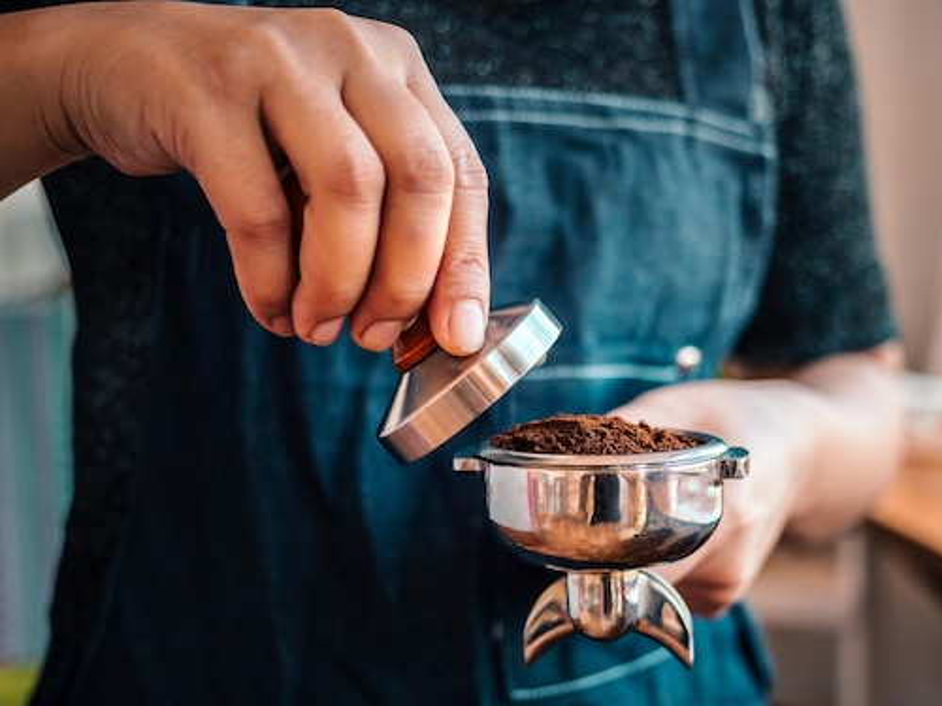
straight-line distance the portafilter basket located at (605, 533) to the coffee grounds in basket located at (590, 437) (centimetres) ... 3.4
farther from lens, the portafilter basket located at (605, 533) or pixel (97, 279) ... pixel (97, 279)
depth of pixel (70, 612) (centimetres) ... 67.8
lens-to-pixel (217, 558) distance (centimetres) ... 67.2
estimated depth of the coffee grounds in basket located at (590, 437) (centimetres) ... 54.1
